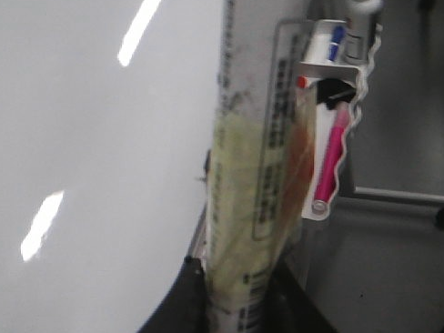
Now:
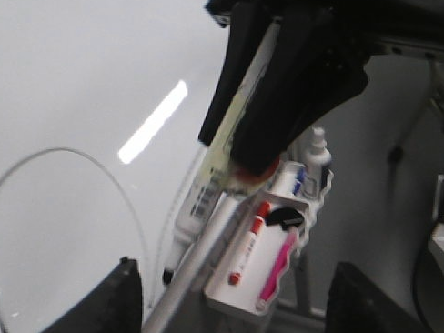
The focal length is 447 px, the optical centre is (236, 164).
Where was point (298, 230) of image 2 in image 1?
[351, 105]
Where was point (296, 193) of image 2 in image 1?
[334, 59]
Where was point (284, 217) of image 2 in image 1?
[328, 93]
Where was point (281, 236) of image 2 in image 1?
[328, 116]
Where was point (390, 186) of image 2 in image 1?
[424, 39]
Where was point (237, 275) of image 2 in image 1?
hidden
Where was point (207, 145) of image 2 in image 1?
moved
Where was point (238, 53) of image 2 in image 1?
moved
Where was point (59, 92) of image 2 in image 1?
out of view
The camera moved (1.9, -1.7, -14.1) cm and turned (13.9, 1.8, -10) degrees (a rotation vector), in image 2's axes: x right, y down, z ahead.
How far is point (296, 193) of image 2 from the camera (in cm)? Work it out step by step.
In image 1: (334, 59)
Lens distortion: small
With the camera's turn undone = (334, 59) rotated by (-13.9, -1.8, 10) degrees = (324, 186)
Disparity in x = 324 - 296 = 28 px
Pixels from centre = 324 - 236 = 88 px
Depth = (focal length · move right - pixels from centre · move ahead) / disparity = (447 · 1.9 - 88 · (-14.1)) / 28 = (849.3 - (-1240.8)) / 28 = 2090.1 / 28 = 74.6 cm
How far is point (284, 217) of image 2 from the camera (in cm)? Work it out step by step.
In image 1: (328, 93)
Lens distortion: small
With the camera's turn undone = (328, 93) rotated by (-13.9, -1.8, 10) degrees = (314, 217)
Disparity in x = 314 - 284 = 30 px
Pixels from centre = 314 - 236 = 78 px
Depth = (focal length · move right - pixels from centre · move ahead) / disparity = (447 · 1.9 - 78 · (-14.1)) / 30 = (849.3 - (-1099.8)) / 30 = 1949.1 / 30 = 65.0 cm
